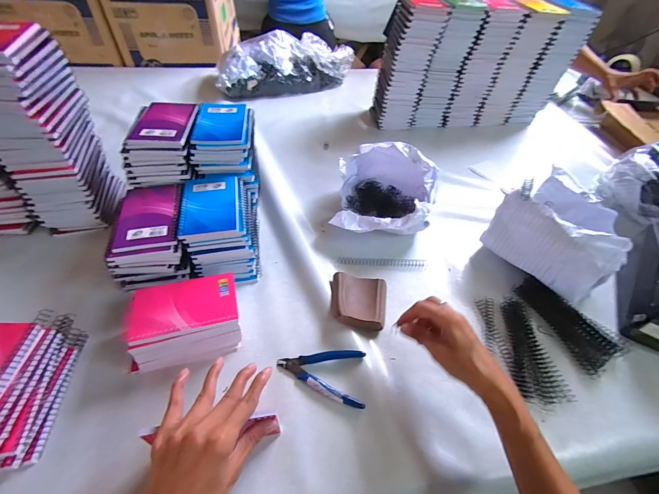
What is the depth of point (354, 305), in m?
0.470
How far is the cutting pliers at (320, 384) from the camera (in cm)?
41.6
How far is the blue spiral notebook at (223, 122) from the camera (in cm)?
53.6
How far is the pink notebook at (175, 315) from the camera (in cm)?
41.4
